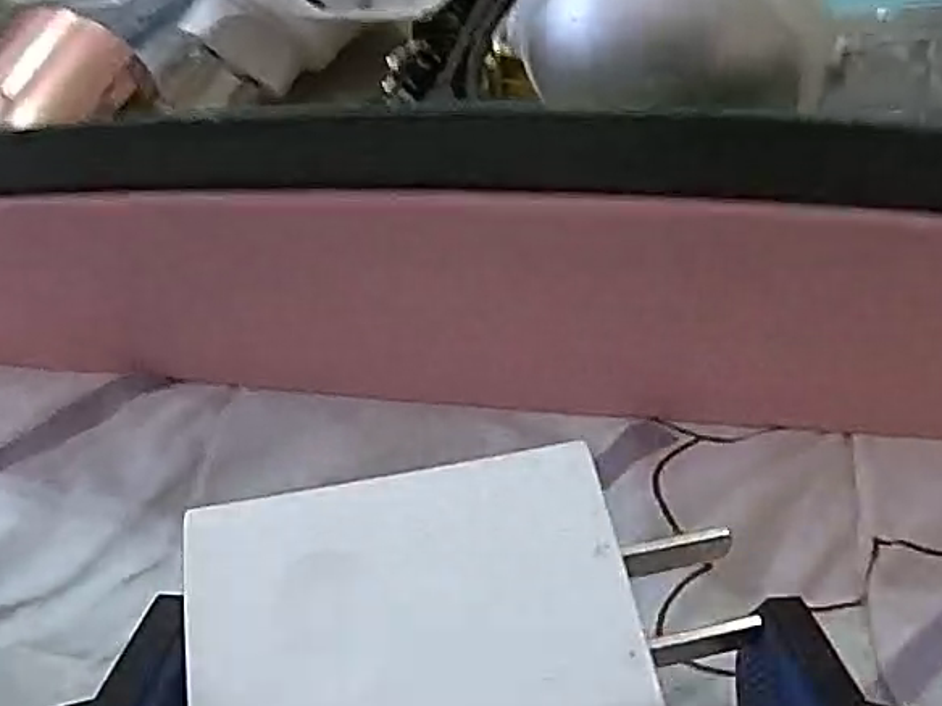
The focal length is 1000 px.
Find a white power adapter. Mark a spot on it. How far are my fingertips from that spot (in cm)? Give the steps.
Where the fingertips would meet: at (480, 640), depth ≈ 12.9 cm
White power adapter: at (428, 650), depth ≈ 10.0 cm
Ahead = object depth - fingertip depth = 10.0 - 12.9 = -2.9 cm
Right of the fingertips ≈ -0.6 cm
Down from the fingertips ≈ -0.7 cm
Total distance = √(ahead² + right² + down²) = √((-2.9)² + (-0.6)² + (-0.7)²) = 3.0 cm
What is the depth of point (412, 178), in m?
0.132
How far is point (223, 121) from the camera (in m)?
0.133
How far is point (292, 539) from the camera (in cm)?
11.0
